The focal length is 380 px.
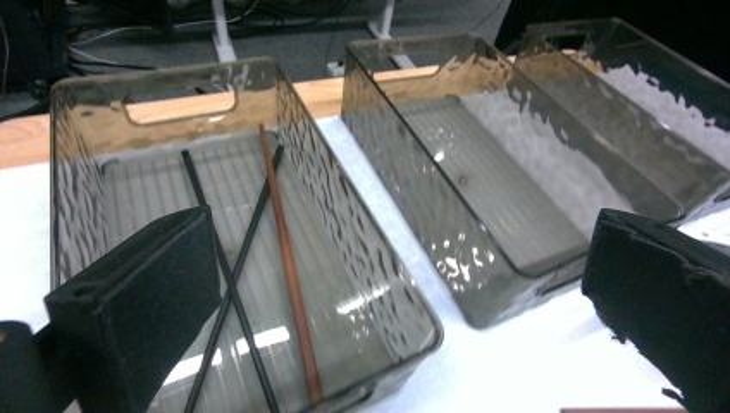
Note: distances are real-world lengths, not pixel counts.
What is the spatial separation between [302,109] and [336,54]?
1.535 metres

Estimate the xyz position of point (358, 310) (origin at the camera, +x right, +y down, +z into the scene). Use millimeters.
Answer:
(-4, 71, 255)

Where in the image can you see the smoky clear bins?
[379, 284]

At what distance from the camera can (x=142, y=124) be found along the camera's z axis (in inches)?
11.85

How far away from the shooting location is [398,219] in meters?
0.314

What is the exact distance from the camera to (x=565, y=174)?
1.101ft

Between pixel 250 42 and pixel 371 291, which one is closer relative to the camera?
pixel 371 291

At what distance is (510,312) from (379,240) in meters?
0.110

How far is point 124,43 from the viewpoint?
5.013ft

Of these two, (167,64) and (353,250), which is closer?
(353,250)

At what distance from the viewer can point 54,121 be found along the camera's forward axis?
230 mm

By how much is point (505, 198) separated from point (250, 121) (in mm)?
246

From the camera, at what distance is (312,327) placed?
244 mm

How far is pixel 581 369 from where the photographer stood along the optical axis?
0.253 metres

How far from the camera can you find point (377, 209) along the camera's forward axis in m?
0.319

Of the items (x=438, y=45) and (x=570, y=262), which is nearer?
(x=570, y=262)

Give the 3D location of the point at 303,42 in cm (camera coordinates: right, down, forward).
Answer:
(-28.1, -75.7, 170.7)

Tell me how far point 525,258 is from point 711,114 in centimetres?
31.2
